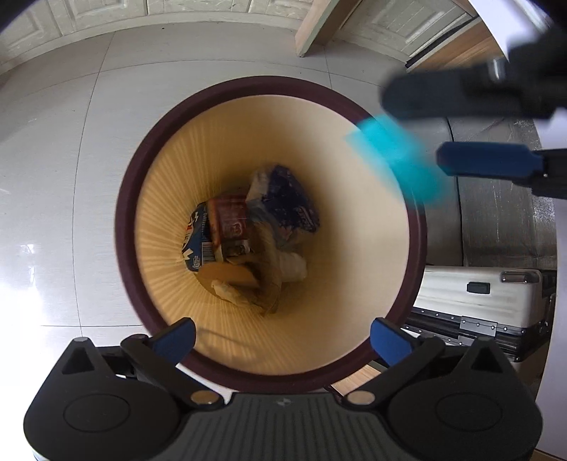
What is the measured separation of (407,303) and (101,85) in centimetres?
93.9

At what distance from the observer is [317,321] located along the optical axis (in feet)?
0.907

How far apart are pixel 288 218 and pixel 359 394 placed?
31.9 cm

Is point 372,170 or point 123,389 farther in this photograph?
point 372,170

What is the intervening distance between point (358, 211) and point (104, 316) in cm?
65.3

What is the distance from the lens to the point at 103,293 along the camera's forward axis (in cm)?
57.0

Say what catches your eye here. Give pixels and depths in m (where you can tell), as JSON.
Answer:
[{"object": "floor", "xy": [53, 177]}, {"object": "round bin", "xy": [124, 220], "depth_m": 0.151}, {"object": "white hard case", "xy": [485, 294], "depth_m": 0.336}, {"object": "teal bottle cap", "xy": [397, 159]}]

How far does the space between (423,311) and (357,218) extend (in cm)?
31.4

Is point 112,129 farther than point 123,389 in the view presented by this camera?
Yes

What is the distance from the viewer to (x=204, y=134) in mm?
201

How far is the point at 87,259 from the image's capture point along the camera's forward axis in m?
0.556

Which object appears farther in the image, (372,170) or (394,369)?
(372,170)

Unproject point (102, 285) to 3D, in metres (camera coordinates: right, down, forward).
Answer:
(-0.468, 0.069, 0.569)

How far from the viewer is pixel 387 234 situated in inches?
9.66

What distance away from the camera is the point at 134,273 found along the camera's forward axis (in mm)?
155

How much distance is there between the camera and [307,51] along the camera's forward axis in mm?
722

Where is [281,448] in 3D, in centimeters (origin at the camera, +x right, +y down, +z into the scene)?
(0.0, 3.8, 4.4)

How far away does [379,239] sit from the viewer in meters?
0.258
